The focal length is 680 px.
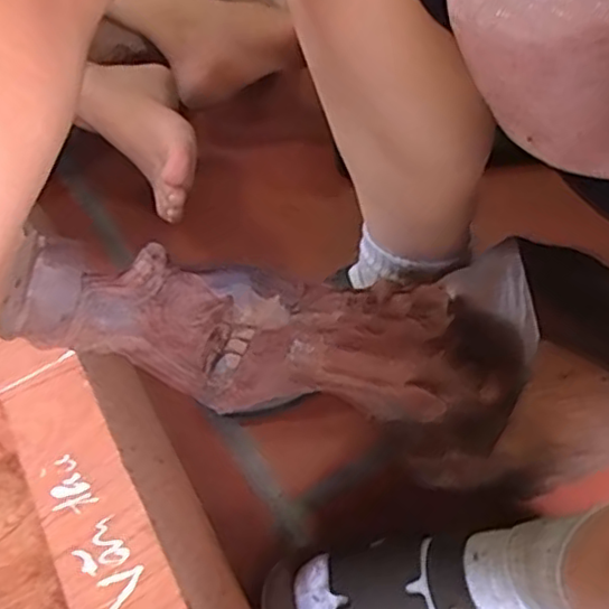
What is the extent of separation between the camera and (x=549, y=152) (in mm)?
213

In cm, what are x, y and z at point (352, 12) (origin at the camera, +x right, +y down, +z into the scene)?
(2.0, -11.9, 27.8)

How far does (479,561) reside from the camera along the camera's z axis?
0.39 meters

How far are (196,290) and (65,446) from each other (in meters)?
0.09

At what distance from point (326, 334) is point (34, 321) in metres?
0.14

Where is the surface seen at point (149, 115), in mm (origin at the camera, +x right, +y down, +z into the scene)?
(-127, -155, 562)

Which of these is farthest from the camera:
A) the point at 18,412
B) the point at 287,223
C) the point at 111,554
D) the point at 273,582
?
the point at 287,223

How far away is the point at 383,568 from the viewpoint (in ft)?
1.35

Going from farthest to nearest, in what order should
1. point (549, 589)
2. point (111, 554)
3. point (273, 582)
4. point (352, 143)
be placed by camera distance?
point (273, 582), point (352, 143), point (549, 589), point (111, 554)

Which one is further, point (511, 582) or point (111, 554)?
point (511, 582)

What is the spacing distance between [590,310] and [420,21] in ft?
0.70

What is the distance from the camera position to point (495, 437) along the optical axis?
381 millimetres

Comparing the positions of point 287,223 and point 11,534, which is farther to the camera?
point 287,223

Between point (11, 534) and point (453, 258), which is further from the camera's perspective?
point (453, 258)

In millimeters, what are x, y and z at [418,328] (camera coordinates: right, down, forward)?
(63, 13, 375)

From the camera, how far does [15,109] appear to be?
0.804 ft

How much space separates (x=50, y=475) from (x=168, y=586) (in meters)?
0.07

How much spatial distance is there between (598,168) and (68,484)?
23.1 cm

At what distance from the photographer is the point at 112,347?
31.7cm

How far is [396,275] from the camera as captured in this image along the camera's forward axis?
0.48m

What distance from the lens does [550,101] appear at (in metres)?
0.19

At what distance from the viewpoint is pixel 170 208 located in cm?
53.5

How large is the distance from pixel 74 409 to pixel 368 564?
0.21m
